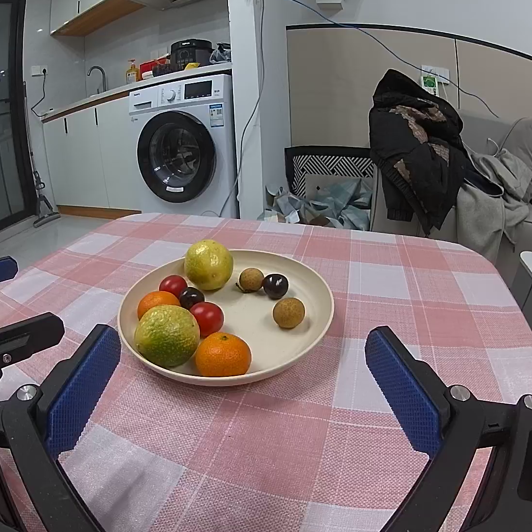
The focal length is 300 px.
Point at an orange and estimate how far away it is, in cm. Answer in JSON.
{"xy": [222, 355], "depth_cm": 19.3}
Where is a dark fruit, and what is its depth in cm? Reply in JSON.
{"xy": [276, 284], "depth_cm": 29.4}
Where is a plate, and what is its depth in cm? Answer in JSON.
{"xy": [276, 348], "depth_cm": 23.6}
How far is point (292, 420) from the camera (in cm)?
17.3
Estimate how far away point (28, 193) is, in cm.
196.6
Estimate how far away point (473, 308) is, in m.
0.25
